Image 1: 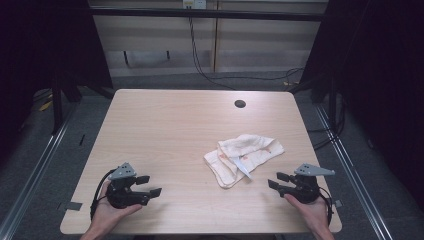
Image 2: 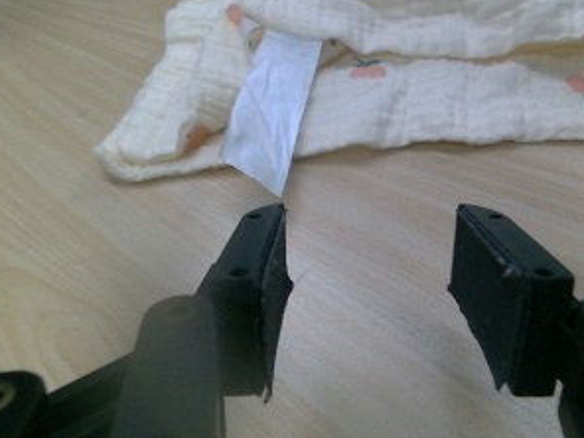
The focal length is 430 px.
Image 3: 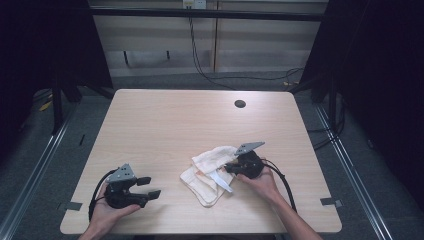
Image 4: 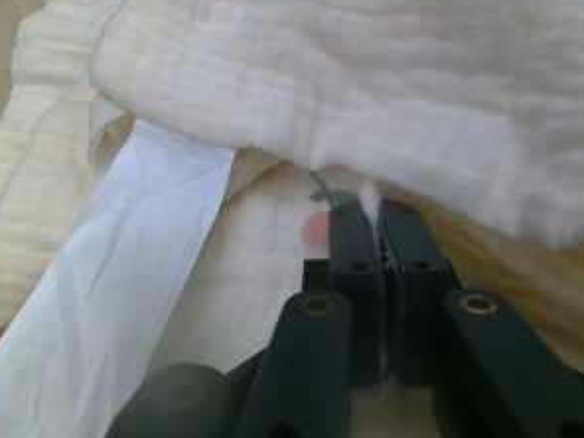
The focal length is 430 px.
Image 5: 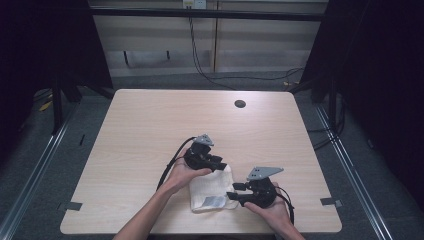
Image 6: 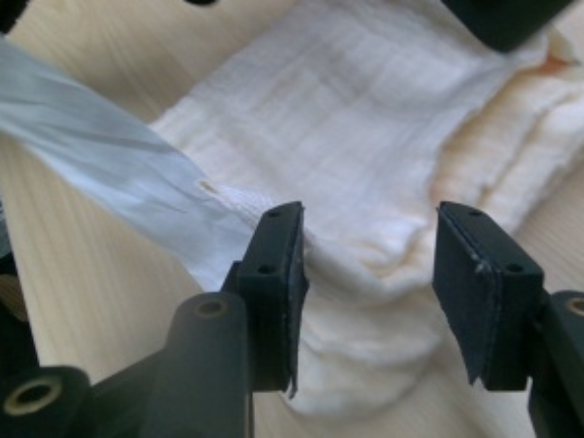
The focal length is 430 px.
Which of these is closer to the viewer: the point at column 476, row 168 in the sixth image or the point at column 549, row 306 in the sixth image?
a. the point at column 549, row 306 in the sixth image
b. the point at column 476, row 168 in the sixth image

a.

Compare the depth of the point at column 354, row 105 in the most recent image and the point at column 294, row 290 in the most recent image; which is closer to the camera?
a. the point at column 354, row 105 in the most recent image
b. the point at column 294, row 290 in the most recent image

b.

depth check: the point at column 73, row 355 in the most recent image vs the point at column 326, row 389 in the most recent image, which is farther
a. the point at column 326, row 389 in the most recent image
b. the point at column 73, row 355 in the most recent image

b.

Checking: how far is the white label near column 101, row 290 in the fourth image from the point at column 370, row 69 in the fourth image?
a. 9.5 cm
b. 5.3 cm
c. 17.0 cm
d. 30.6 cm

a.

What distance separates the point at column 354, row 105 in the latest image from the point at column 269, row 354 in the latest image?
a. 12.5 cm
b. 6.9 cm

a.

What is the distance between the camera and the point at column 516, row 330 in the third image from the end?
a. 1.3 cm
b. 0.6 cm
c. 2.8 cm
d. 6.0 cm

d.

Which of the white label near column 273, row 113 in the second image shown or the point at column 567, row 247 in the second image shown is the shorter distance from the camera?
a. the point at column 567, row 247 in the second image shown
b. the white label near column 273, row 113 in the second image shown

a.

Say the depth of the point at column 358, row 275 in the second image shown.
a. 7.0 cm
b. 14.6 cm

b.

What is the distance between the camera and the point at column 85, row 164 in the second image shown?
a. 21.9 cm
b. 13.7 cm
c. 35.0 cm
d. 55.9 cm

a.

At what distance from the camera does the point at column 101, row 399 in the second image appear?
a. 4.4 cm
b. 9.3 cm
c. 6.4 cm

c.

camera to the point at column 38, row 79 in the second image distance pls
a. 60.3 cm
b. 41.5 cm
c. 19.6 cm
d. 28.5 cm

d.

